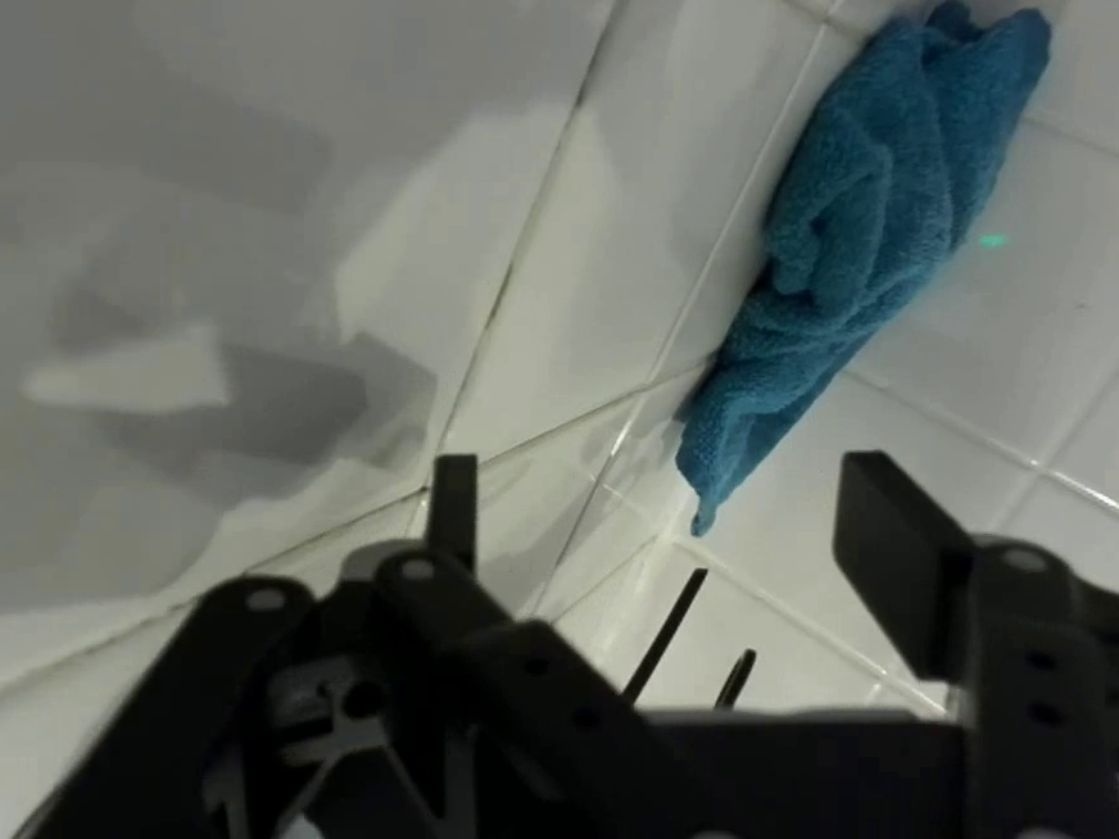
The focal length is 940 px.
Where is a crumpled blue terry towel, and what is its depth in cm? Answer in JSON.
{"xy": [861, 211], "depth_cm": 27.2}
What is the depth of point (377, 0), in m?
0.104
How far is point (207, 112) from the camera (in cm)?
9.3
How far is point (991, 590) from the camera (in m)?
0.114
